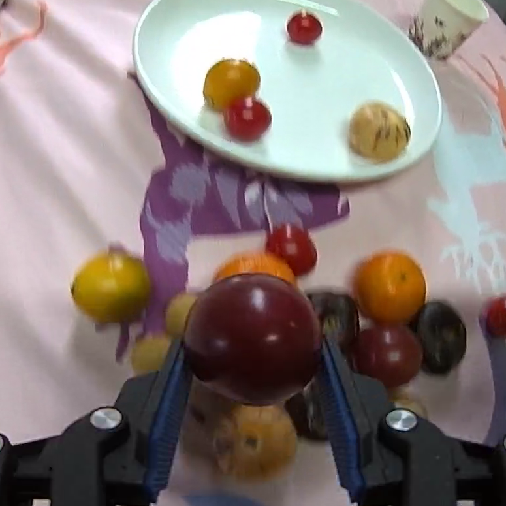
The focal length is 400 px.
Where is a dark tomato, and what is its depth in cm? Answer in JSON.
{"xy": [286, 241], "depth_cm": 22.8}
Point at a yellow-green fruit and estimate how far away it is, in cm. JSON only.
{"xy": [112, 284], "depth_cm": 19.1}
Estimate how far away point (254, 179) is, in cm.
26.9
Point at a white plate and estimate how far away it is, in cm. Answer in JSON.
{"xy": [206, 19], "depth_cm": 32.2}
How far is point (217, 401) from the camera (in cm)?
18.5
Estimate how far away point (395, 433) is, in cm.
7.2
